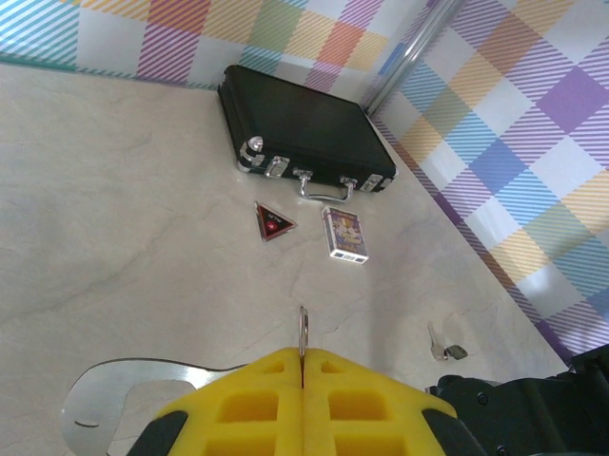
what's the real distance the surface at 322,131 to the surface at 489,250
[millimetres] 490 mm
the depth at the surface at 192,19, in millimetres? 580 mm
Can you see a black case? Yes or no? Yes
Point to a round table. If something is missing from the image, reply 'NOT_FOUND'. NOT_FOUND
